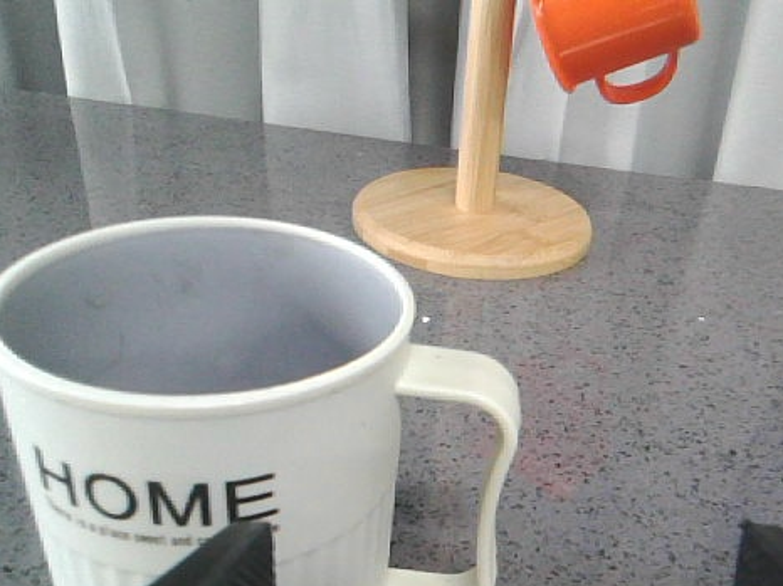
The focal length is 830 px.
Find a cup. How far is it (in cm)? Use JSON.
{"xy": [204, 373], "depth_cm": 21.7}
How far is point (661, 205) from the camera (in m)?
0.514
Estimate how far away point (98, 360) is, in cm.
19.4
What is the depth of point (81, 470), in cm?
14.6
